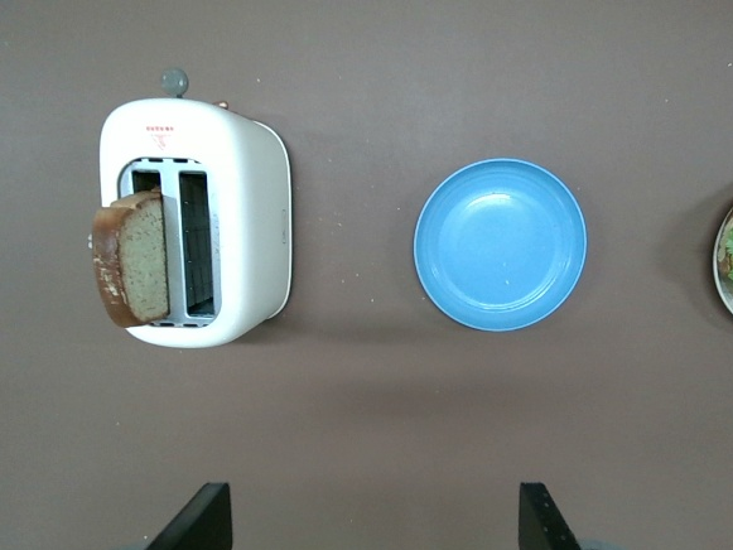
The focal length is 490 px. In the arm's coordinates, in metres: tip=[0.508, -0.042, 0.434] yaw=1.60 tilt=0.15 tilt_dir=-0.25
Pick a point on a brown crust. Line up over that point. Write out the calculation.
Brown crust: pixel (110, 217)
Spot straight below the gripper: (414, 274)
Error right in the image ~ -0.224 m
Error up in the image ~ 0.084 m
Image right, in the arm's axes = (cos(yaw), sin(yaw)) = (cos(1.60), sin(1.60)) = (-0.029, 1.000)
Image up, in the arm's axes = (-sin(yaw), cos(yaw)) = (-1.000, -0.029)
Move = error right * image right + error up * image up = -0.224 * (-0.029, 1.000) + 0.084 * (-1.000, -0.029) = (-0.078, -0.226) m
Goal = tip + move = (0.508, -0.042) + (-0.078, -0.226) = (0.430, -0.268) m
Length of the move = sqrt((-0.078)**2 + (-0.226)**2) = 0.239 m
Lined up to begin with (within 0.02 m)? 0.239 >= 0.02, so no
